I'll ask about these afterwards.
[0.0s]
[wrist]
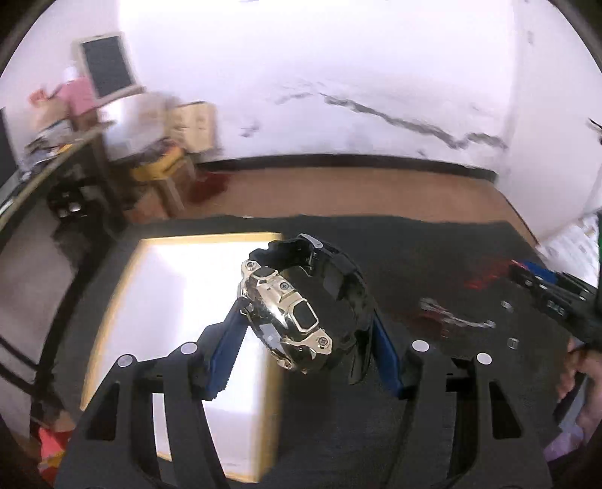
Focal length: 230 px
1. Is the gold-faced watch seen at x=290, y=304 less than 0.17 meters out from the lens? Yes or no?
yes
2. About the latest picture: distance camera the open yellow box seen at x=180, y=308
around 0.362 meters
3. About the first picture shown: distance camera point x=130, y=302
around 0.287 meters
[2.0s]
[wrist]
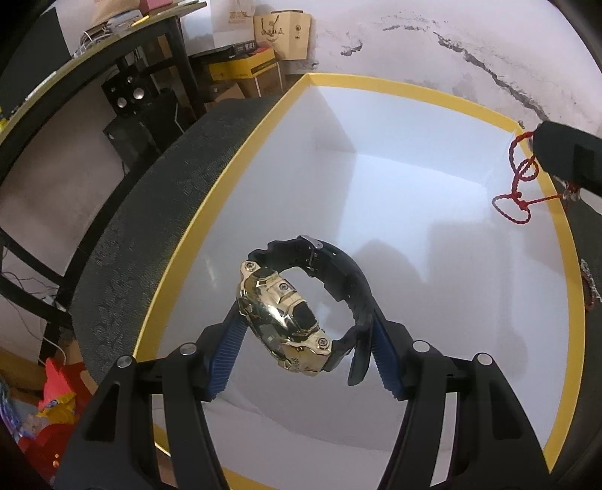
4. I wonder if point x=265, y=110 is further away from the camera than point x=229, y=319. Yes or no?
yes
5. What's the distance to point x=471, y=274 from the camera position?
around 0.180 meters
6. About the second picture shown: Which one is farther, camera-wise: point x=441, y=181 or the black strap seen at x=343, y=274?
point x=441, y=181
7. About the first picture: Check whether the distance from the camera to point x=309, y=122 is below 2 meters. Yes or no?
yes
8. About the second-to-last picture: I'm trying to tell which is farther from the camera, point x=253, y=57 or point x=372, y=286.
point x=253, y=57
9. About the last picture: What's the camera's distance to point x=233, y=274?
around 0.157 meters
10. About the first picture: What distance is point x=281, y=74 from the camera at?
around 1.150 meters
